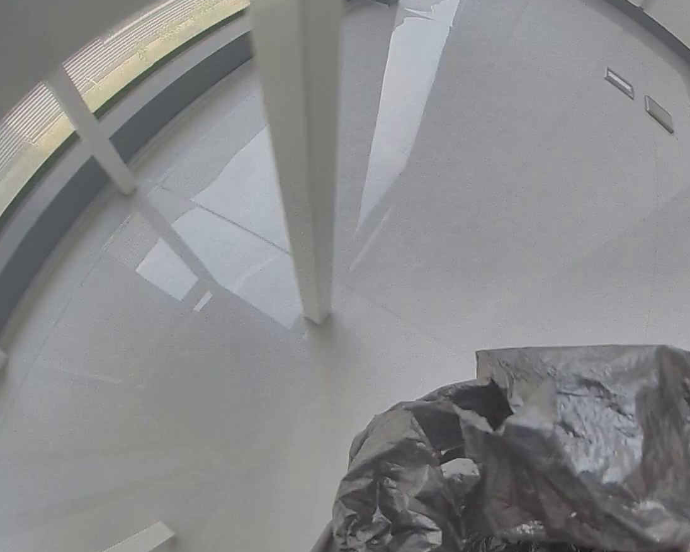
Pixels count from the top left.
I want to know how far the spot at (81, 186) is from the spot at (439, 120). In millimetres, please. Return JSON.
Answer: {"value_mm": 611}
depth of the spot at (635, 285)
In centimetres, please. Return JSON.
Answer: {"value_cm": 47.0}
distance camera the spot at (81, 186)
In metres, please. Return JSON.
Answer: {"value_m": 0.430}
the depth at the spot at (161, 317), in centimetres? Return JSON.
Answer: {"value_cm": 39.3}
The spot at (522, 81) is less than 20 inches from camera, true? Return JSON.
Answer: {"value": false}
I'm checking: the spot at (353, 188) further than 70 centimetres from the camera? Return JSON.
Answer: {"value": false}
